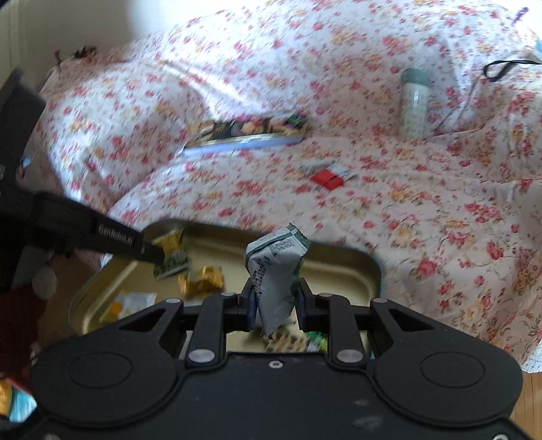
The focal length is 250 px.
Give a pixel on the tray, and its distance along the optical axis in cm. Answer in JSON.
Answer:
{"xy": [373, 267], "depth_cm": 23.7}

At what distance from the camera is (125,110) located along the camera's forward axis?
48.6 centimetres

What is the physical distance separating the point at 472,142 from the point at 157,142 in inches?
28.68

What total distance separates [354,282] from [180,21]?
2.722ft

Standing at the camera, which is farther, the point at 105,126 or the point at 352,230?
the point at 105,126

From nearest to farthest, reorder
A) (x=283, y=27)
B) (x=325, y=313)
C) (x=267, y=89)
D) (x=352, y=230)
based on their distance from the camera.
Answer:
(x=325, y=313)
(x=352, y=230)
(x=283, y=27)
(x=267, y=89)

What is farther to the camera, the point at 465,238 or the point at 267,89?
the point at 267,89

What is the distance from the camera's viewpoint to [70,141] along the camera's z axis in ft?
1.285

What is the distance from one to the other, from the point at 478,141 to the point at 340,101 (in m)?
0.384

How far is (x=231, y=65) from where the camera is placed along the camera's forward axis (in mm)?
577

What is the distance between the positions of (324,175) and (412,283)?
0.219 m

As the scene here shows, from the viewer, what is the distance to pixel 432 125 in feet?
1.692

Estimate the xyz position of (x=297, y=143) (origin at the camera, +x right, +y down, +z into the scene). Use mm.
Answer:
(43, -175, 544)

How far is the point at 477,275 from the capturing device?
0.207 metres

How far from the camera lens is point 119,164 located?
0.486 metres

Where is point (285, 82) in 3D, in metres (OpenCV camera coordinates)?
(0.019, -0.373, 0.601)

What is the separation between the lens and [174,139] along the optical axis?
2.133ft

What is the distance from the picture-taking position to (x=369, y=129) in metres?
0.624
